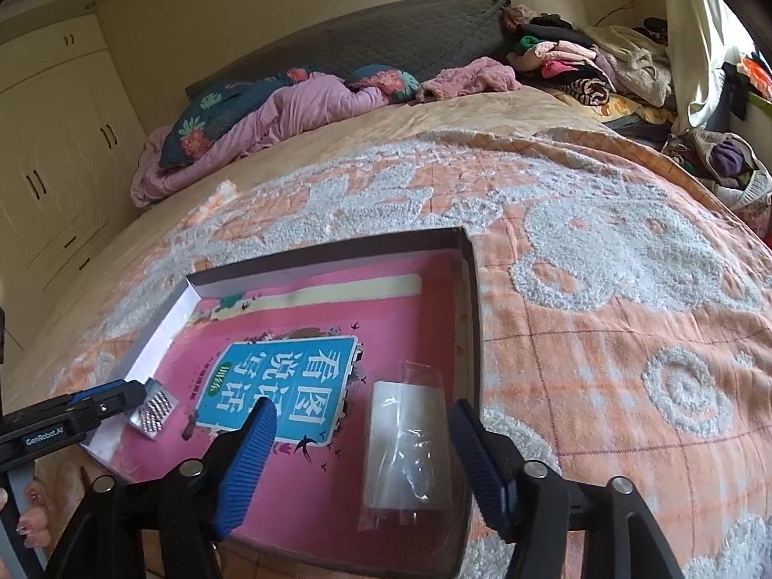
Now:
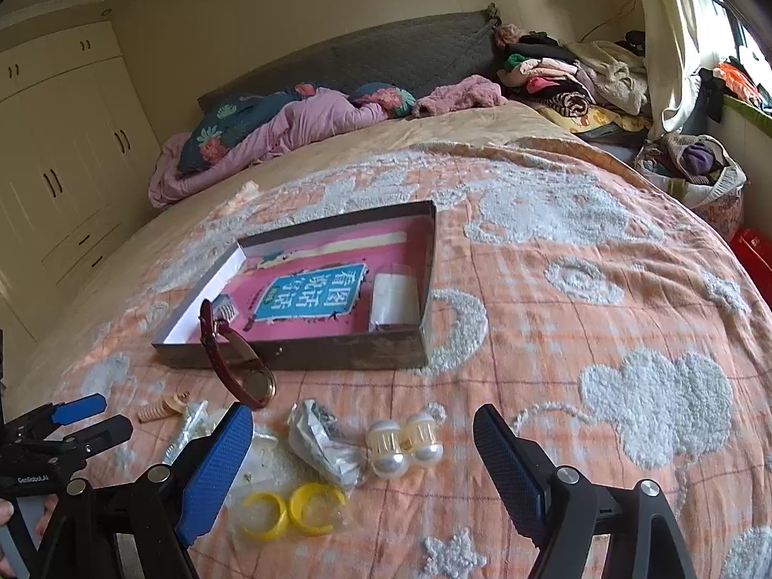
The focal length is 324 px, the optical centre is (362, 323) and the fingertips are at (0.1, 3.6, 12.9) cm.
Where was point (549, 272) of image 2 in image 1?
[649, 378]
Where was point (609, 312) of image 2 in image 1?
[720, 455]
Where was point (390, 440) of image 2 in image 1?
out of view
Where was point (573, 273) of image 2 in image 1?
[679, 378]
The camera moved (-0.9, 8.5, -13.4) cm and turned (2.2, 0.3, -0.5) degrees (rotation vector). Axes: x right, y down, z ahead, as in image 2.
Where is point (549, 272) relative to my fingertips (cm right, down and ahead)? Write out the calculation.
In image 1: (649, 378)
Lens distortion: too large to triangulate
Estimated depth ≈ 26.3 cm
Right of the camera ≈ 17.4 cm
Down from the camera ≈ -4.7 cm
From the fingertips = (right, down, depth) - fingertips = (17.4, -4.7, 26.3) - (0.1, 3.6, 12.9) = (17.3, -8.3, 13.4) cm
If I closed now, would that point be between the fingertips? no
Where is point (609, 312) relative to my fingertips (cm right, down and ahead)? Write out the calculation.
In image 1: (720, 455)
Lens distortion: too large to triangulate
Estimated depth ≈ 20.9 cm
Right of the camera ≈ 20.3 cm
Down from the camera ≈ -0.9 cm
From the fingertips = (right, down, depth) - fingertips = (20.3, -0.9, 20.9) - (0.1, 3.6, 12.9) = (20.2, -4.5, 8.0) cm
If I closed now, would that point be between the fingertips? no
